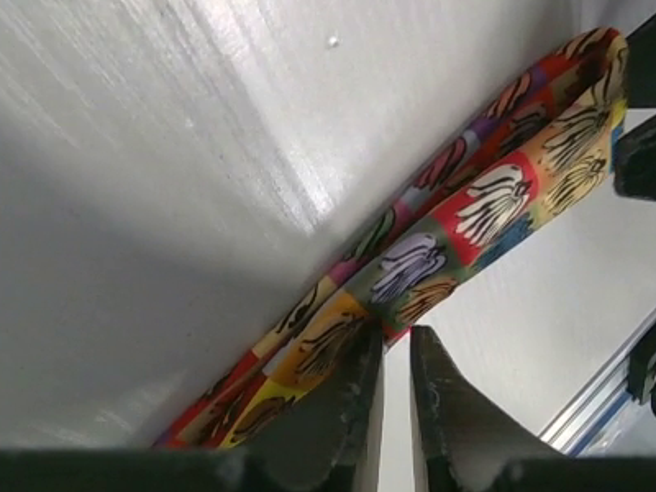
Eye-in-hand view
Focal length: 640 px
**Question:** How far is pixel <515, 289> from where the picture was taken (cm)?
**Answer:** approx. 19.5 cm

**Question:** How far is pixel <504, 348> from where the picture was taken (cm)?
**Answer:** approx. 21.4 cm

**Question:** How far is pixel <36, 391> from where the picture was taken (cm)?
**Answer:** approx. 10.6 cm

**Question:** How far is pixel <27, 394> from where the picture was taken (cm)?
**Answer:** approx. 10.5 cm

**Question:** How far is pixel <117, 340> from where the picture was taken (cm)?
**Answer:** approx. 11.1 cm

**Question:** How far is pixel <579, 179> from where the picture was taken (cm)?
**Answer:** approx. 13.2 cm

